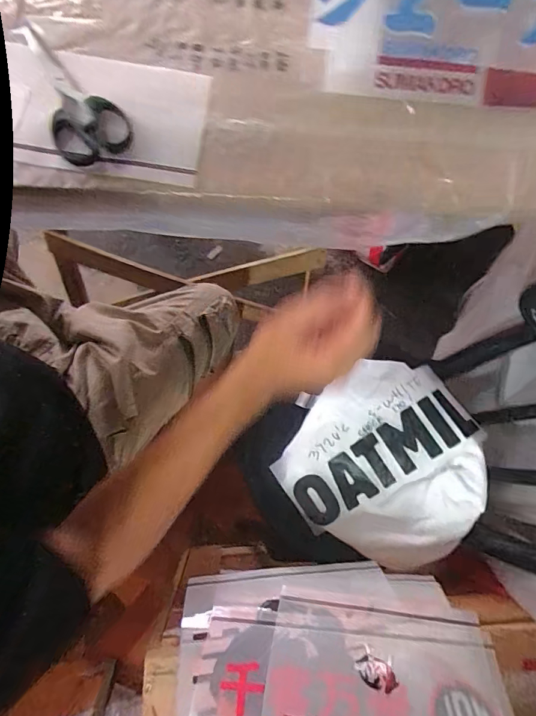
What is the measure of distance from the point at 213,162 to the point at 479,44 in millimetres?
288

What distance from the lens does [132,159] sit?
38.0cm

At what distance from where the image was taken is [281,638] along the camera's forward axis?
0.471 meters

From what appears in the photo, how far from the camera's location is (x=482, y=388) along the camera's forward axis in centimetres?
74.3

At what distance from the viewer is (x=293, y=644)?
0.466m

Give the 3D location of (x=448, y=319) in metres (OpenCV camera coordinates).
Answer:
(0.326, -0.069, 0.727)

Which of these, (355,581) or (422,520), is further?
(422,520)

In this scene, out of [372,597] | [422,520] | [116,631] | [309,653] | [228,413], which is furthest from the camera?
[116,631]

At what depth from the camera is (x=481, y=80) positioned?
0.417 metres

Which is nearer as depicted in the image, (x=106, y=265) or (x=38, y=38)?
(x=38, y=38)

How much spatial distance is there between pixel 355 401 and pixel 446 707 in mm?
377

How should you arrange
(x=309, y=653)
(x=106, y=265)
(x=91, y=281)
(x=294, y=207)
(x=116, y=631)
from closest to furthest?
1. (x=294, y=207)
2. (x=309, y=653)
3. (x=106, y=265)
4. (x=116, y=631)
5. (x=91, y=281)

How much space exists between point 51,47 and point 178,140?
17.4cm

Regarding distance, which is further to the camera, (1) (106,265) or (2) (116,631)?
(2) (116,631)

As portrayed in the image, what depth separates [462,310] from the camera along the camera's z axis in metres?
0.701

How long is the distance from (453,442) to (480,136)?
1.384 feet

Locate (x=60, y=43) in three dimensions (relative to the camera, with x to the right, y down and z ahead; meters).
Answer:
(-0.213, -0.323, 0.415)

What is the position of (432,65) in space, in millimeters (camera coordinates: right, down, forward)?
(169, -301, 415)

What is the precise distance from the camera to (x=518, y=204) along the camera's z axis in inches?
15.68

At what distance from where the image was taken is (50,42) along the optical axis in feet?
1.361

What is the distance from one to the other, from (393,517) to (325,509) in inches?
4.18

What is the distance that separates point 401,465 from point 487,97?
19.38 inches

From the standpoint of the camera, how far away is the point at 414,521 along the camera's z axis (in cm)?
62.3
